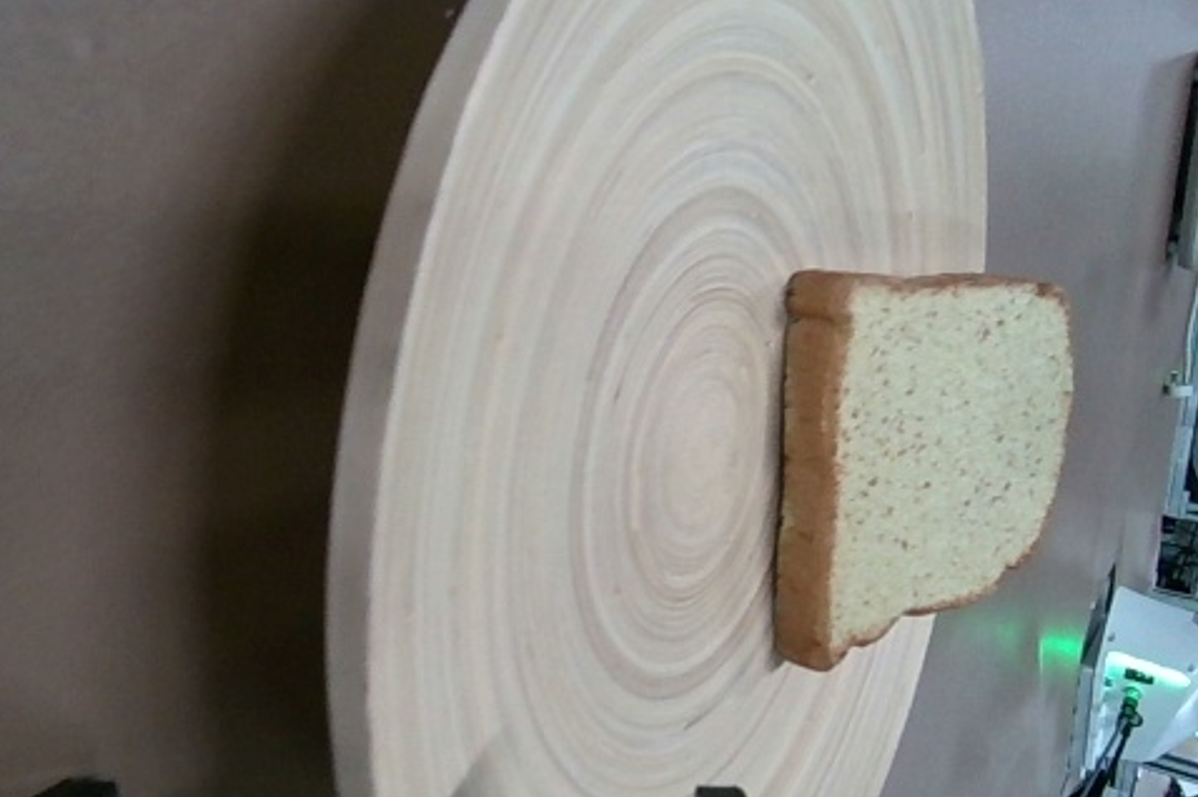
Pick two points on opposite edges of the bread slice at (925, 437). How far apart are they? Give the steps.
True size ≈ 10.5 cm
Edge pixels: (918, 612), (932, 276)
Apparent size = √((932 - 918)² + (612 - 276)²) = 336 px
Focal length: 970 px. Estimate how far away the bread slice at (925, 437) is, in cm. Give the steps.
Depth = focal length × true size / apparent size = 970 × 10.5 / 336 = 30.3 cm
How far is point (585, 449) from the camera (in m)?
0.202
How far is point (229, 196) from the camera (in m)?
0.145
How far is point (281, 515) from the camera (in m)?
0.162
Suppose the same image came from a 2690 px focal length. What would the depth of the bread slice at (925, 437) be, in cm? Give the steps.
Depth = focal length × true size / apparent size = 2690 × 10.5 / 336 = 84.1 cm
